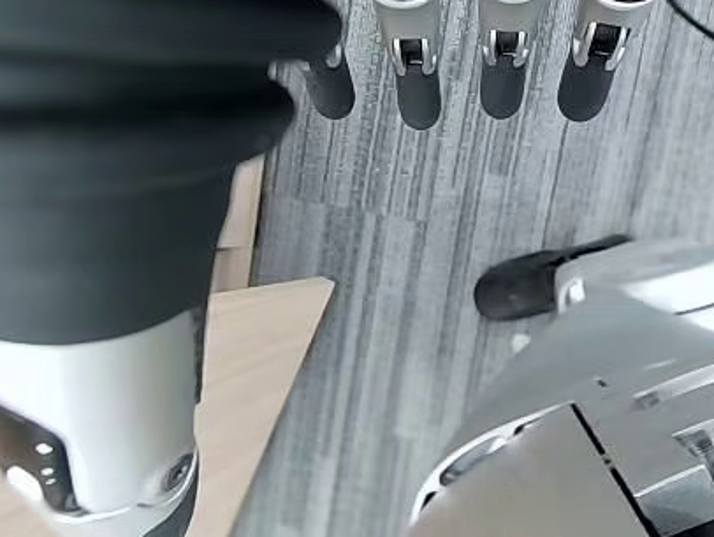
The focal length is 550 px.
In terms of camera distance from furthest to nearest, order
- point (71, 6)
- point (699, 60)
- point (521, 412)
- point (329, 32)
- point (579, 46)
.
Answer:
point (699, 60)
point (521, 412)
point (579, 46)
point (329, 32)
point (71, 6)

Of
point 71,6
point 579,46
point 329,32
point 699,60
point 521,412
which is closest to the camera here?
point 71,6

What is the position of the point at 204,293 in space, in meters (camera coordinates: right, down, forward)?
(-0.020, 0.003, 0.074)

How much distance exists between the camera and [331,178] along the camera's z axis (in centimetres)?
65.5

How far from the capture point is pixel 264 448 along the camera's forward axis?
28.00 inches

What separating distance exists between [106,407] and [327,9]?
5.4 cm

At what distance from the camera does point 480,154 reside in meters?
0.608

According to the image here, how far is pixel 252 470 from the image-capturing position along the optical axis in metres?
0.709

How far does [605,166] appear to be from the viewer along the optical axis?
57.8 centimetres

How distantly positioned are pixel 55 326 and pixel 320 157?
611mm

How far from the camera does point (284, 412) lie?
701 mm

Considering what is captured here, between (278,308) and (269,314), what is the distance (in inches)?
0.48

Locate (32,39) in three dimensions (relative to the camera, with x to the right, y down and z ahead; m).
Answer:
(-0.026, -0.018, 0.045)

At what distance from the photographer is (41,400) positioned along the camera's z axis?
0.067 metres

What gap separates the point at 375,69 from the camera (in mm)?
629

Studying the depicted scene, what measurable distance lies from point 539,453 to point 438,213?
0.478 metres

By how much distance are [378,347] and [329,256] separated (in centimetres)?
12.3

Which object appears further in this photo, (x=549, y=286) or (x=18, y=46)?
(x=549, y=286)

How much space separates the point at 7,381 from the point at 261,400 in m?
0.604

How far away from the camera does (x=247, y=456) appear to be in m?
0.679

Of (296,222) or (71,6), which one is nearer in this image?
(71,6)

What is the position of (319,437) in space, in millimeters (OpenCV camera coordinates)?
(-46, 206, 693)

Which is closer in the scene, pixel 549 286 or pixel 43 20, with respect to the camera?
pixel 43 20
